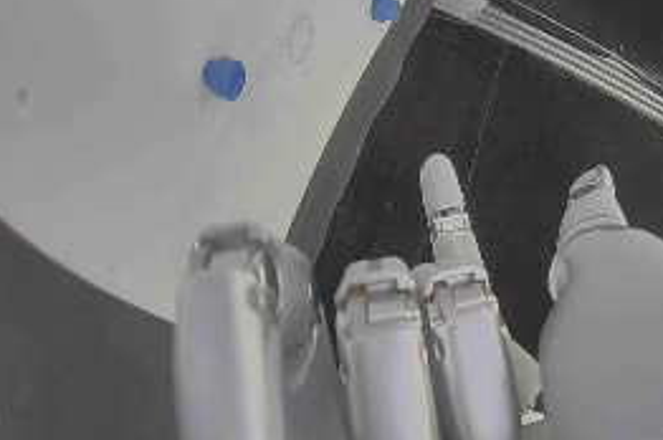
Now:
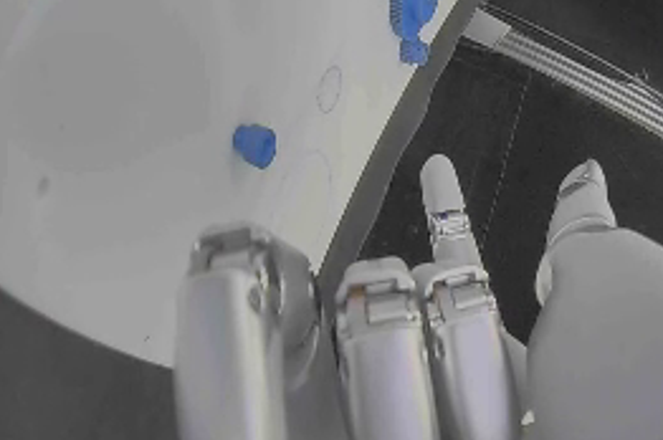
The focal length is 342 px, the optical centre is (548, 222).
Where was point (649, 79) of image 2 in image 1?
[625, 54]
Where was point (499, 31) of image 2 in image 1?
[474, 4]
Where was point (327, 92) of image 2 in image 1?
[298, 40]
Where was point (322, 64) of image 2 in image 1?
[293, 11]
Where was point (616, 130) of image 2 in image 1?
[591, 103]
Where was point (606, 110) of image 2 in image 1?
[581, 83]
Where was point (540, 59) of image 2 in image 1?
[516, 33]
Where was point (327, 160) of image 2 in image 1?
[297, 111]
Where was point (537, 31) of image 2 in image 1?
[513, 4]
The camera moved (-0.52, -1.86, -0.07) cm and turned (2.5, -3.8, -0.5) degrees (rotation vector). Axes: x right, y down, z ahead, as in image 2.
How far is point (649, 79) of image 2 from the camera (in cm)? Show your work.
Same point in image 1: (625, 54)
Lens distortion: too large to triangulate
Depth: about 106.8 cm
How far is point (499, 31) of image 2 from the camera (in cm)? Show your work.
Same point in image 1: (474, 4)
Lens distortion: too large to triangulate
Depth: about 101.7 cm
